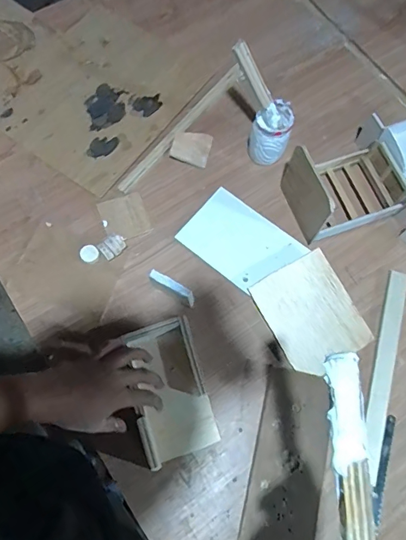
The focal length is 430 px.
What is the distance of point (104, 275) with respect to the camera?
666 mm

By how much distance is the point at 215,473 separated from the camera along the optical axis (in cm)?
58.5

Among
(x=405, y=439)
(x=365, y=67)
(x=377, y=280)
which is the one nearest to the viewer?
(x=405, y=439)

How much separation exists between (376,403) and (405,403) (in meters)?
0.050

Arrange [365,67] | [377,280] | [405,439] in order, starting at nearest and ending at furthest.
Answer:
[405,439]
[377,280]
[365,67]

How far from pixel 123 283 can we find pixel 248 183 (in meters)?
0.274

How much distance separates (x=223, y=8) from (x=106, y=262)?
1.926 ft

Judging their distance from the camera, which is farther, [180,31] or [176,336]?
[180,31]

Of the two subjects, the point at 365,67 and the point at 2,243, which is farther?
the point at 365,67

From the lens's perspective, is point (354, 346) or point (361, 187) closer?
point (354, 346)

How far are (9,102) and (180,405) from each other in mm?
606

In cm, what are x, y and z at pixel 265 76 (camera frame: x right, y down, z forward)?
(11.8, -36.3, 80.2)

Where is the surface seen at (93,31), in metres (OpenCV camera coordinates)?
(-0.211, -0.462, 0.826)

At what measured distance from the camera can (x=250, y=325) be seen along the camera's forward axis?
2.151 ft

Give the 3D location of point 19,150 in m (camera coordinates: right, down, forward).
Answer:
(-0.318, -0.207, 0.738)

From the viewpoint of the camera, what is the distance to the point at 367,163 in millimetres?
718

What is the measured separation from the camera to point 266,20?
0.856 m

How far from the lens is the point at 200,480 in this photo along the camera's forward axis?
582 millimetres

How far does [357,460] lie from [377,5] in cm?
92.9

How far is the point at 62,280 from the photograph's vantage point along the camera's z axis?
2.152ft

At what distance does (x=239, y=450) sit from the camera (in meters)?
0.595

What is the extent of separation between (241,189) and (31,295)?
1.246 ft

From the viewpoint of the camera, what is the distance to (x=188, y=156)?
73.7 cm
